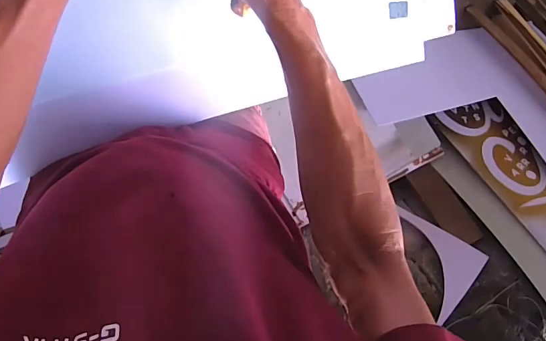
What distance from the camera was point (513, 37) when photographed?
132.4cm

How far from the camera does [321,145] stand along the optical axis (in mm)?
351

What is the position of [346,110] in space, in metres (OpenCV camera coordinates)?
(0.064, -0.051, 0.350)

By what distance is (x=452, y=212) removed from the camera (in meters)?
1.121

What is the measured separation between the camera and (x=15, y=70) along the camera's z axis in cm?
22.3

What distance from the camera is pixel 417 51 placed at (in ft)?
1.830

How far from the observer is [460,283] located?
96.5 centimetres

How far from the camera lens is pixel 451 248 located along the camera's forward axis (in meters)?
1.041

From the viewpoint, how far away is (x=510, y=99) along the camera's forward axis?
49.04 inches

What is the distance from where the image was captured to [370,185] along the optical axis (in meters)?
0.347

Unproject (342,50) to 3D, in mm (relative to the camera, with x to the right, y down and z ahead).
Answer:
(95, -155, 518)
